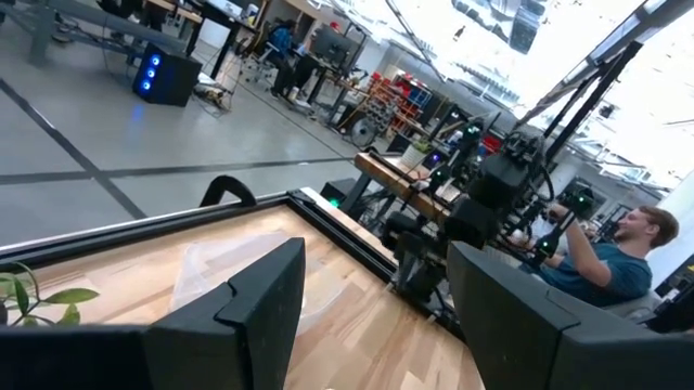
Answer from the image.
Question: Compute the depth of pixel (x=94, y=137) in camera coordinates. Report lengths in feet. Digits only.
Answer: 7.9

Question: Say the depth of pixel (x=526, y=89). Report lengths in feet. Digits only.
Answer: 15.6

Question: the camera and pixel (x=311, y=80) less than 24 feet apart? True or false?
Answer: true

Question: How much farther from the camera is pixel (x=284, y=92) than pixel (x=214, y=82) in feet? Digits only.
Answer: 3.4

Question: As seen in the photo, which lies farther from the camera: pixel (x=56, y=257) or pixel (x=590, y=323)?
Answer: pixel (x=56, y=257)

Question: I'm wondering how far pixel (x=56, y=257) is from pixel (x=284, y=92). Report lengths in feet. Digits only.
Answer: 17.6

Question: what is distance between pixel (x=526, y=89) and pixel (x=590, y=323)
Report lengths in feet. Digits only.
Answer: 17.9

